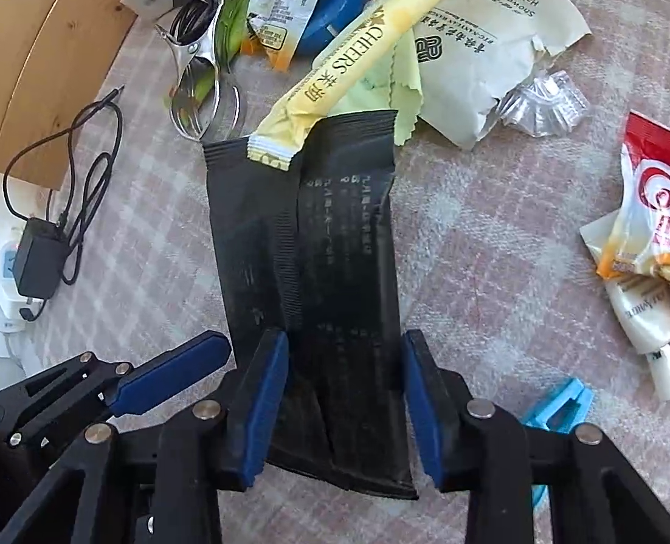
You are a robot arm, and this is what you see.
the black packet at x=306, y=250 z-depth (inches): 4
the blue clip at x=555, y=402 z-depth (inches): 4
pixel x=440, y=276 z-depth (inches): 5
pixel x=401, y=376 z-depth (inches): 4
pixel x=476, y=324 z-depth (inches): 5
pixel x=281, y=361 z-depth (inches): 4
